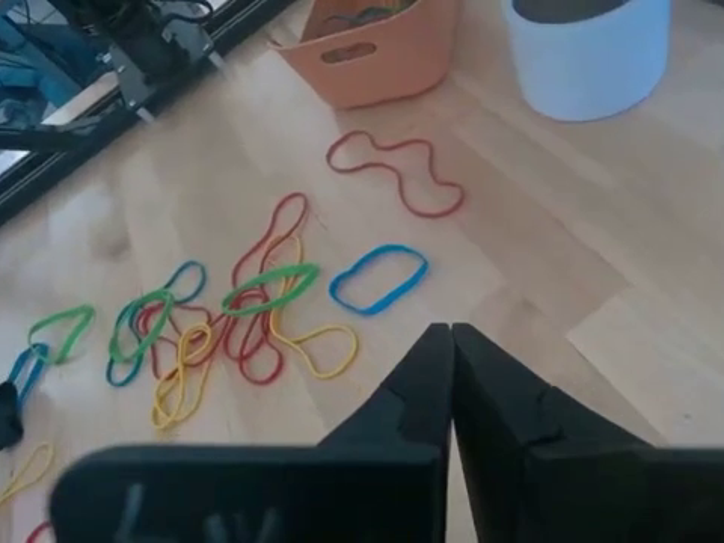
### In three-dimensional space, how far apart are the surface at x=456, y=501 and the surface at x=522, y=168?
211 mm.

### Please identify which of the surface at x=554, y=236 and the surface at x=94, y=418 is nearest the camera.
The surface at x=554, y=236.

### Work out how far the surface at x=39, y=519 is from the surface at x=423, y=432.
406 mm.

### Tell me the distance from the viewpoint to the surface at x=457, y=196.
336 mm.

